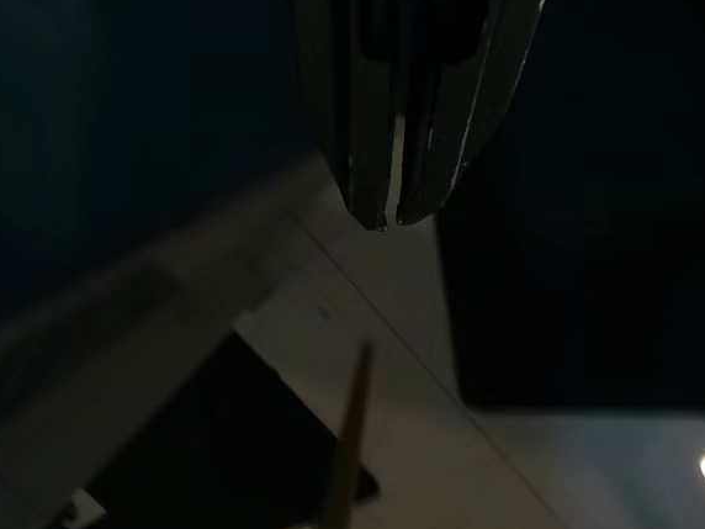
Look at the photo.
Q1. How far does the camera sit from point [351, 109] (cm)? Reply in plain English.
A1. Looking through the camera, point [351, 109] is about 7.5 cm away.

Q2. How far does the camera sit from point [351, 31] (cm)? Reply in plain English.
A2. Looking through the camera, point [351, 31] is about 6.7 cm away.

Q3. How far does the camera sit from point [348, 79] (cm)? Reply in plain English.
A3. Looking through the camera, point [348, 79] is about 7.1 cm away.

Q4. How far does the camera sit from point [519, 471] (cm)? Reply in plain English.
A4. Looking through the camera, point [519, 471] is about 89.9 cm away.

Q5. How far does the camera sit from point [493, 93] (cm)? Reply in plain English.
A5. Looking through the camera, point [493, 93] is about 7.6 cm away.

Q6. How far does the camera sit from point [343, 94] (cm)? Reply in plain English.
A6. Looking through the camera, point [343, 94] is about 7.3 cm away.

